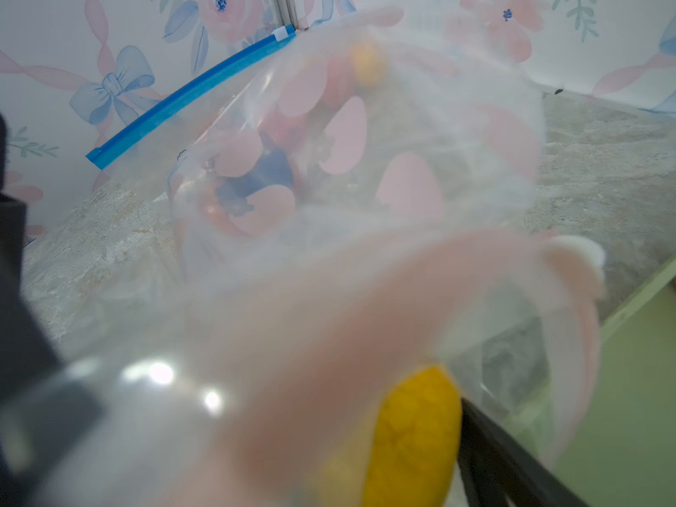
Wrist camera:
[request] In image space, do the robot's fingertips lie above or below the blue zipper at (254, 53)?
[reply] below
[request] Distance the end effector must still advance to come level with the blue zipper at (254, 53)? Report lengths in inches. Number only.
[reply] 10.8
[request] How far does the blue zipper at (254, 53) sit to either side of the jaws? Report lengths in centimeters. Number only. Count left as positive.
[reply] 7.6
